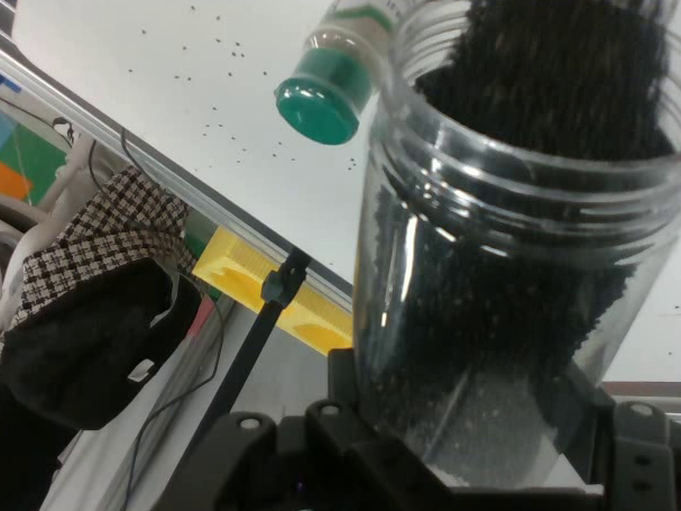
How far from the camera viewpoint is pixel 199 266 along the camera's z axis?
3.162 feet

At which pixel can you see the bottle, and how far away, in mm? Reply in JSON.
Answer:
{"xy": [337, 69], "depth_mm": 272}

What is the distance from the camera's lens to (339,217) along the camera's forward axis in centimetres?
59.0

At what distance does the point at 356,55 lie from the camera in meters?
0.277

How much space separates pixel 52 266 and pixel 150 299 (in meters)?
0.174

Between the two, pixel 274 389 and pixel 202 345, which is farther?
pixel 202 345

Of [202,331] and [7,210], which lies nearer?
[7,210]

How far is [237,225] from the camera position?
83.4cm

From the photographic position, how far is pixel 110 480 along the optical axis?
2149 millimetres

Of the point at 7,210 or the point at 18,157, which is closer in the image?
the point at 7,210

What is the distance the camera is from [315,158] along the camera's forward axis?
521 mm

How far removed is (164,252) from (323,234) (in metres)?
0.742

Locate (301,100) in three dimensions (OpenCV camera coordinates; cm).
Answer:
(-1.6, -6.2, 27.3)

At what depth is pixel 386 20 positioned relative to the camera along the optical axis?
0.286 meters

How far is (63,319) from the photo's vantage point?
3.789ft

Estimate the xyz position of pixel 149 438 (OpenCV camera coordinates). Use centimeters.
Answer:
(-62.5, 60.1, 223.1)

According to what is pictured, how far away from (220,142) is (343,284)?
1.161 ft

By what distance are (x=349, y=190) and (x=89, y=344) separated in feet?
2.645
